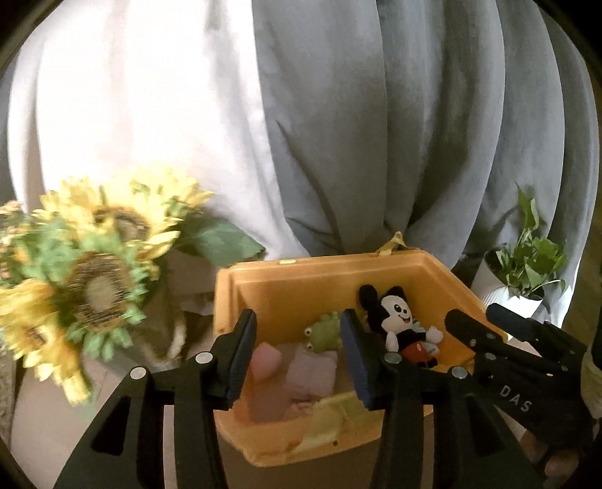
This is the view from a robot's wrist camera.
Of pixel column 103, row 272 and pixel column 164, row 203, the one with the larger depth is pixel column 164, row 203.
The distance separating pixel column 164, row 203 and pixel column 103, row 272 is roughly 83 mm.
Of pixel column 255, row 172 and pixel column 436, row 408, the one with the larger depth is pixel column 255, row 172.
Measured from the camera, pixel column 370, row 92 is 189 mm away.
The distance of pixel column 342, row 207 from pixel column 402, row 204 is about 95 mm.
The depth at pixel column 342, row 207 is 295 mm.
The distance from the camera to pixel column 402, row 204 is 307 mm.
